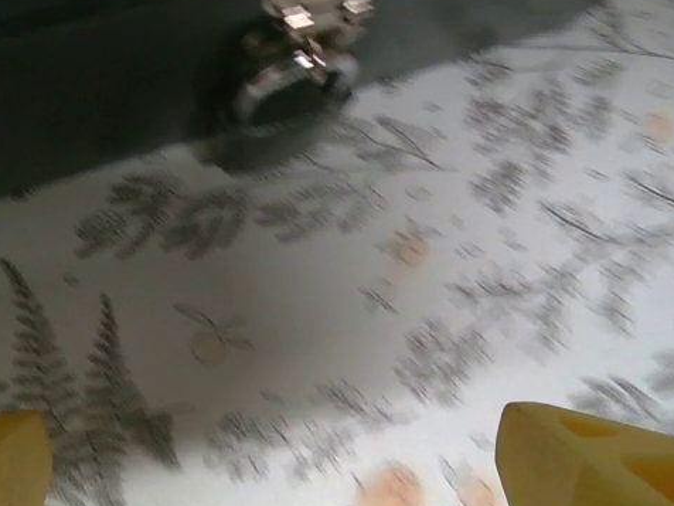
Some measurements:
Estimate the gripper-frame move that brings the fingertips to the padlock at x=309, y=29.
0.6 cm to the right, 6.1 cm up, 3.1 cm forward
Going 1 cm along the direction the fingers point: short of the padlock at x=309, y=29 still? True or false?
true
